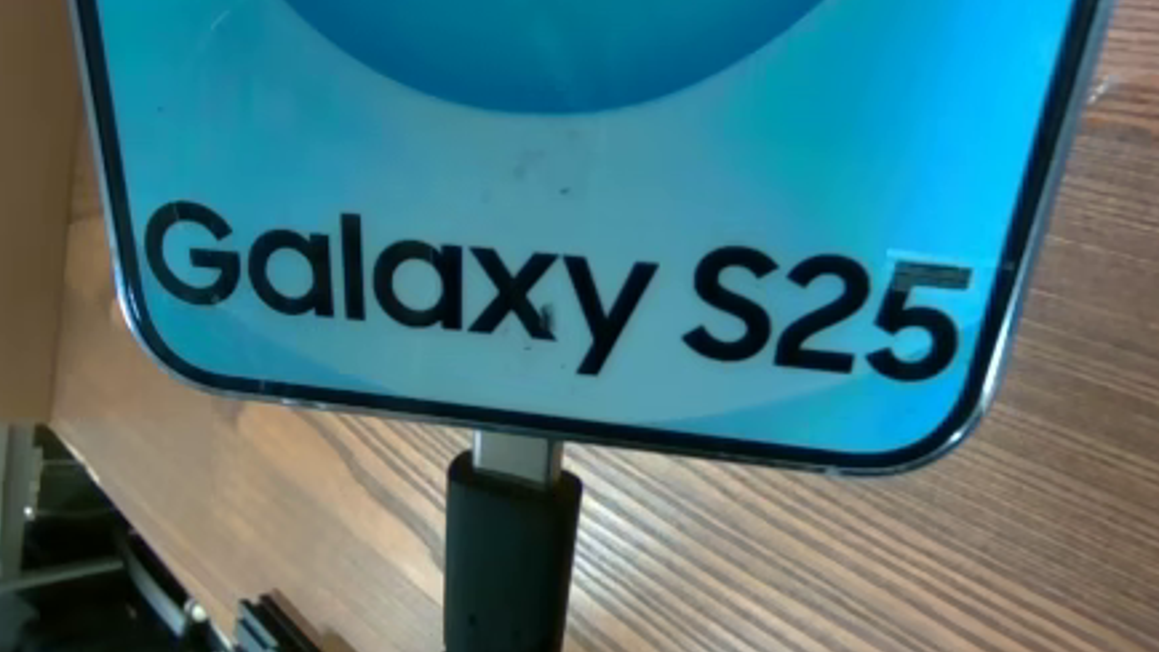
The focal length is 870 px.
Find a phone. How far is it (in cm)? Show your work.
Pixel: (583, 172)
Edge pixels: (105, 188), (1056, 188)
Size in the image = 1056 - 105 = 951 px
Real size ~ 7.1 cm
Depth = focal length * real size / size in the image = 870 * 7.1 / 951 = 6.5 cm
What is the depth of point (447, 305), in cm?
6.9
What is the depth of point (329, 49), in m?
0.062
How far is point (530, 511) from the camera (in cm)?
8.0
